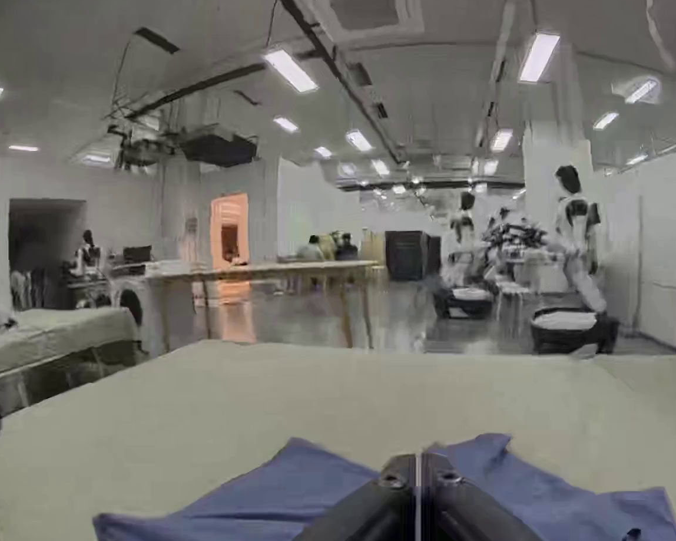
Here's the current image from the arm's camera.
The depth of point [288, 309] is 562 centimeters.
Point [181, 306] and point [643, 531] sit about 320 centimeters from each other.
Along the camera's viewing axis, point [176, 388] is 89 centimeters out.
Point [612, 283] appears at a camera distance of 288 centimeters.
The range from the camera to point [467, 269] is 382 centimeters.
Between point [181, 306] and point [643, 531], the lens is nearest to point [643, 531].
